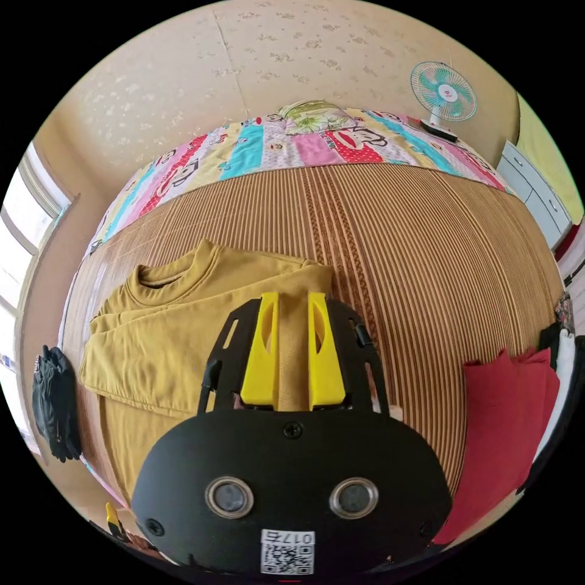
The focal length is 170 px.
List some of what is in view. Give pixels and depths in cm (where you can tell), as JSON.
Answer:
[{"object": "red garment", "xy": [506, 420]}, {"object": "mat", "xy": [390, 244], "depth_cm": 23.8}]

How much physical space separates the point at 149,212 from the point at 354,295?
65.4cm

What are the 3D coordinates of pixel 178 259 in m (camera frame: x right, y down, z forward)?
(-0.206, -0.070, 0.263)

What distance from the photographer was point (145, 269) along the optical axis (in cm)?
27.2

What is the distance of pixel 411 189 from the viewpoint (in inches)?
11.20

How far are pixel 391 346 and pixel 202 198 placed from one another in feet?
1.652

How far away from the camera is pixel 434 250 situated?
0.223 meters

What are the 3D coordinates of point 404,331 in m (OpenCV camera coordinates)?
(0.145, 0.042, 0.189)

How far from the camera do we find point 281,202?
304mm

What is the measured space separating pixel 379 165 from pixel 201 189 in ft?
1.603

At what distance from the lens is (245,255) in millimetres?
249

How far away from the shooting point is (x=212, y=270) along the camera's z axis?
23.8cm

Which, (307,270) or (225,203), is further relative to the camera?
(225,203)

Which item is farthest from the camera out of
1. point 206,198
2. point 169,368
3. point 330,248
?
point 206,198

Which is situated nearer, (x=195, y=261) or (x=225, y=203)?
(x=195, y=261)

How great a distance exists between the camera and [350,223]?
0.863ft

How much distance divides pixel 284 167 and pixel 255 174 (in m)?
0.079

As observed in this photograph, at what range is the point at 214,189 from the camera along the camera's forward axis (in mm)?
362
